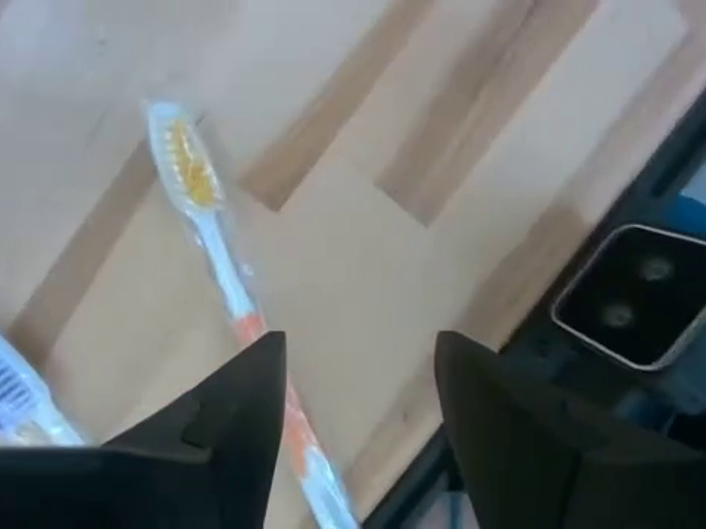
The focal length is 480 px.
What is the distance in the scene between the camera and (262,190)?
144mm

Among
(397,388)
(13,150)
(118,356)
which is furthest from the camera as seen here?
(397,388)

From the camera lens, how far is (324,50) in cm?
13.9

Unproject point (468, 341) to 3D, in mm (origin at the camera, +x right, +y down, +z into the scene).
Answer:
(24, 16, 101)

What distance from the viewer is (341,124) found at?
5.75 inches

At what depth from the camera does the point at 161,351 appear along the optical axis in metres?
0.146

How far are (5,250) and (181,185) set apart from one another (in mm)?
52

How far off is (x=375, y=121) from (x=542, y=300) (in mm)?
91

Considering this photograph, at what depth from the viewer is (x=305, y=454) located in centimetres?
16.8

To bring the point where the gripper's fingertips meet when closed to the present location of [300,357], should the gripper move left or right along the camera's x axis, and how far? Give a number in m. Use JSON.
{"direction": "left", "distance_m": 0.021}

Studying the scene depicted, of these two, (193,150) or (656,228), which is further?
(656,228)

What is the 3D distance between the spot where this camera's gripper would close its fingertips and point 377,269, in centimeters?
5.4

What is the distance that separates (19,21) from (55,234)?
0.055 m

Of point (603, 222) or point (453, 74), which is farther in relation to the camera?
point (603, 222)

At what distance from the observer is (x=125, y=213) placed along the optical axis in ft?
0.440

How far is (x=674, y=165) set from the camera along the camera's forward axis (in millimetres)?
184

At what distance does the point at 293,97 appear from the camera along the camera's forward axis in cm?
14.0

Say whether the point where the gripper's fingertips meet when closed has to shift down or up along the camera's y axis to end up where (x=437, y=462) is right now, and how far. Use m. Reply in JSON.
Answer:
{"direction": "down", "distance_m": 0.057}

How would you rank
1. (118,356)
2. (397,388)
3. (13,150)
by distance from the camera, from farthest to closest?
(397,388)
(118,356)
(13,150)

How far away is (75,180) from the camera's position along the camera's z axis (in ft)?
0.421

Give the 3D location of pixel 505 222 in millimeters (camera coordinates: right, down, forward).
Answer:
(53, -15, 170)

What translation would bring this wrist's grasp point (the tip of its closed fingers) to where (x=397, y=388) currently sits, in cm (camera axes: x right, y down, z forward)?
(1.2, 2.5, 6.4)

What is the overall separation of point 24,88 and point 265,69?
0.064 metres

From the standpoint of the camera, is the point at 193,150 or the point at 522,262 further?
the point at 522,262

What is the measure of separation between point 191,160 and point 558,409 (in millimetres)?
111

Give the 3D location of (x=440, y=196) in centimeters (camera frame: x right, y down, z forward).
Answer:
(2.9, -2.3, 16.1)

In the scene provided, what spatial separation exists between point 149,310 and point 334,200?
67 mm
